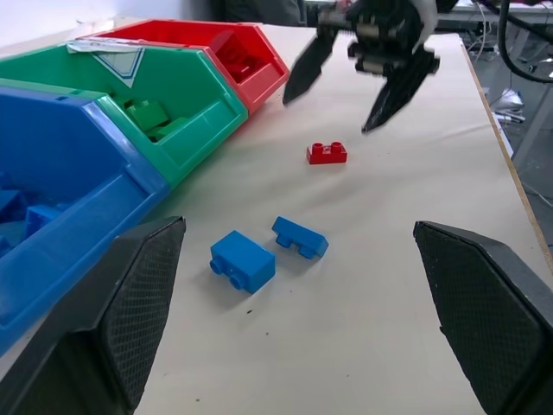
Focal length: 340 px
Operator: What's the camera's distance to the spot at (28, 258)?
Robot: ~13.9 cm
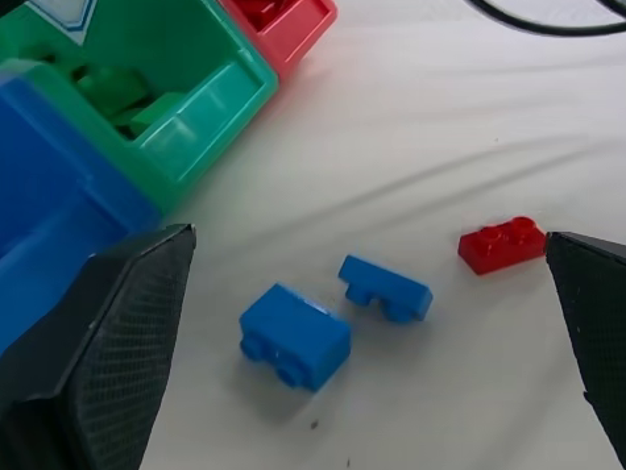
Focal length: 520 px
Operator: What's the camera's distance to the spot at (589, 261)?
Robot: ~8.7 cm
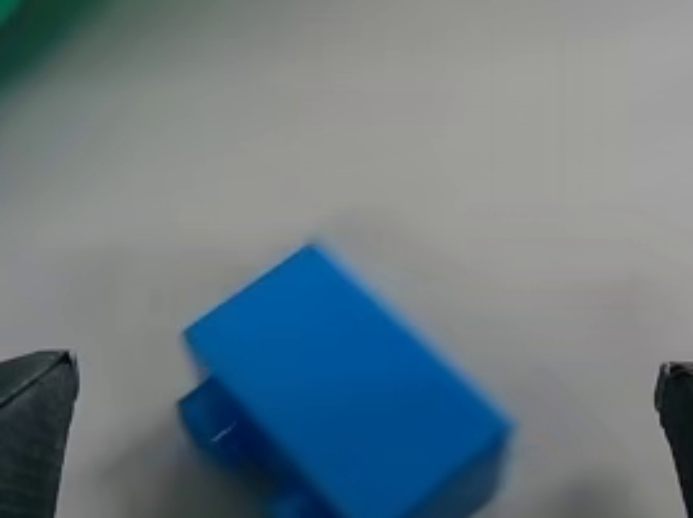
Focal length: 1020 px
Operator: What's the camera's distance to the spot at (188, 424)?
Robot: ~10.9 cm
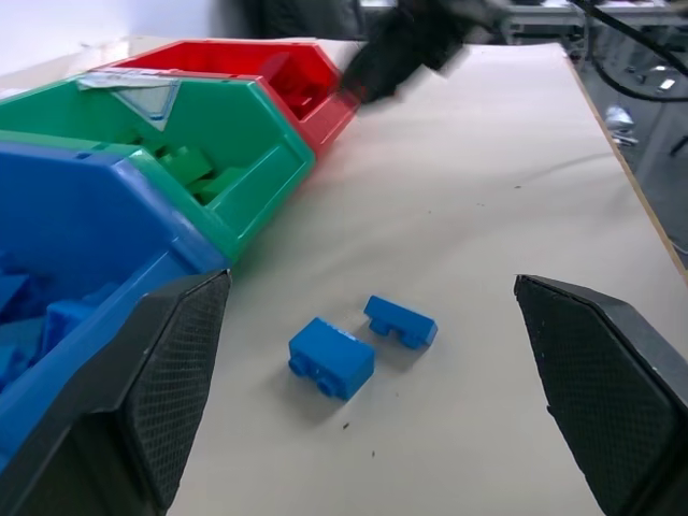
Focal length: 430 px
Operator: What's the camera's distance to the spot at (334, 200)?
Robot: ~29.3 cm
